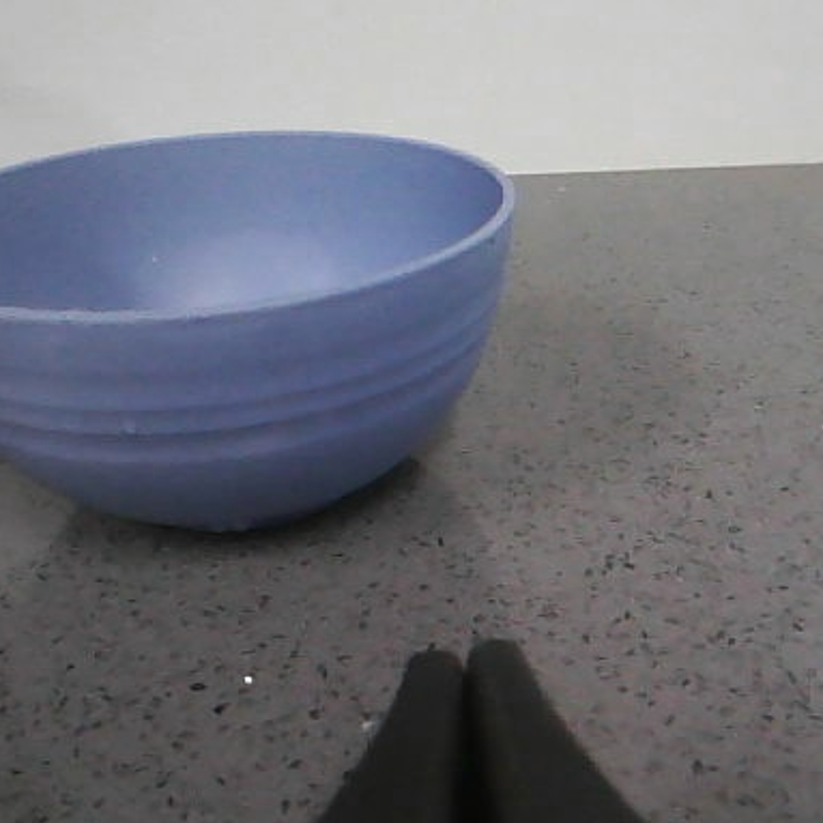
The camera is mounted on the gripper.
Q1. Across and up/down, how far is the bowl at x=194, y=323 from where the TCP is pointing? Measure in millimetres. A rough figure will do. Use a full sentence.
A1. Centering the claw on the bowl means moving it 50 millimeters to the left and 23 millimeters up.

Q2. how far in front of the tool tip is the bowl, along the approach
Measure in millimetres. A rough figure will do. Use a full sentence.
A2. The along-axis distance from the fingertips to the bowl works out to 90 millimeters.

